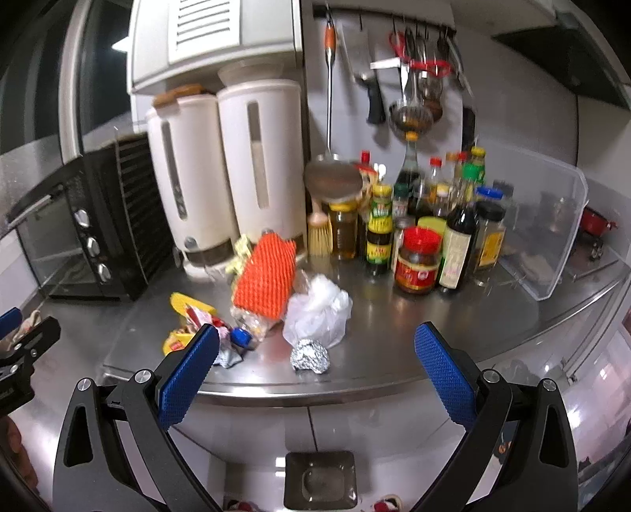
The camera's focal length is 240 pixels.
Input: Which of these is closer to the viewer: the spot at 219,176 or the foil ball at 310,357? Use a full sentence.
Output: From the camera's viewpoint, the closer of the spot at 219,176 and the foil ball at 310,357 is the foil ball at 310,357.
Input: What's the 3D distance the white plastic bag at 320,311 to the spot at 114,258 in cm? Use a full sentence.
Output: A string stretched from the white plastic bag at 320,311 to the spot at 114,258 would measure 43.9 cm.
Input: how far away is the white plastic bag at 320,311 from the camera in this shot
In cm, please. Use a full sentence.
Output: The camera sees the white plastic bag at 320,311 at a depth of 32.2 cm.
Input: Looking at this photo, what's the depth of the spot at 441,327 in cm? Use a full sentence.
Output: The spot at 441,327 lies at roughly 35.4 cm from the camera.
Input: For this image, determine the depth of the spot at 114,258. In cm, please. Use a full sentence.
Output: The estimated depth of the spot at 114,258 from the camera is 38.1 cm.
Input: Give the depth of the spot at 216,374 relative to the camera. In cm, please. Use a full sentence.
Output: The z-distance from the camera to the spot at 216,374 is 30.1 cm.
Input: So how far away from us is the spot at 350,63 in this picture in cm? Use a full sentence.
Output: The spot at 350,63 is at a depth of 43.2 cm.
